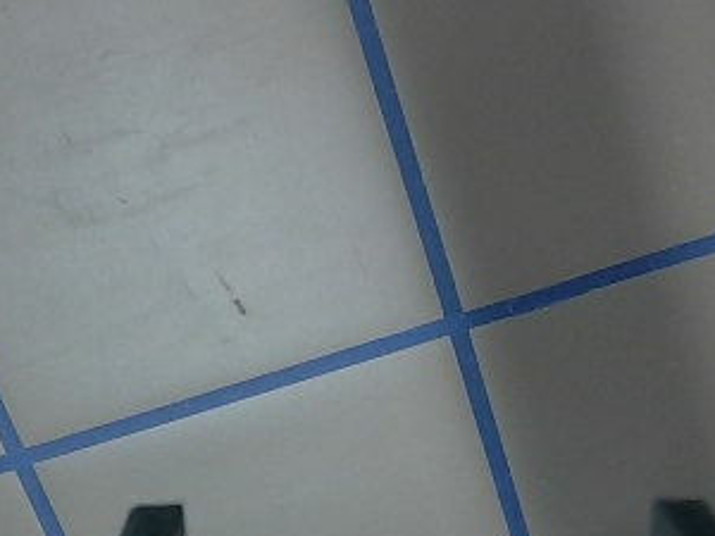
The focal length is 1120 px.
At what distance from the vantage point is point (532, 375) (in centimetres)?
57.6

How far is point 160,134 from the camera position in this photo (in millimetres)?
524

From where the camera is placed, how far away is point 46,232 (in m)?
0.536

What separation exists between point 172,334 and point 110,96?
0.402 ft

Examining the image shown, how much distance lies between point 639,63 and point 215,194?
8.26 inches

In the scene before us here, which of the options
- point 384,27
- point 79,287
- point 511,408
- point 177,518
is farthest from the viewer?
point 511,408

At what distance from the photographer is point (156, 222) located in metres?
0.538

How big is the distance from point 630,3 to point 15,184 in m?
0.300

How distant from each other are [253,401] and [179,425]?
4.1 centimetres

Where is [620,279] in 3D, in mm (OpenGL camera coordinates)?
(132, -6, -562)

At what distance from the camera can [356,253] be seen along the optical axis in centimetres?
54.9

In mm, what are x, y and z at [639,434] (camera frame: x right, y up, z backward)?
(149, -88, -591)

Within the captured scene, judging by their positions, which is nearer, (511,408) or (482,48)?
(482,48)

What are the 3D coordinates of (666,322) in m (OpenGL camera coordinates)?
(0.157, -0.028, -0.571)

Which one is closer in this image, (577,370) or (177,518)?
(177,518)

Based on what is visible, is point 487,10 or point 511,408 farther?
point 511,408

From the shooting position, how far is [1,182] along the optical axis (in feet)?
1.729

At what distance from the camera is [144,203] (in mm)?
534

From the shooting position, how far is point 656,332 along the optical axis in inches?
22.54

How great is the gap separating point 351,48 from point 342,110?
29 millimetres

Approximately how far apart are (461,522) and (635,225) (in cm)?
18.6

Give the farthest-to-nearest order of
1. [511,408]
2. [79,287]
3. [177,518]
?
[511,408]
[79,287]
[177,518]

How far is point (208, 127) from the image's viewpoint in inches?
20.62
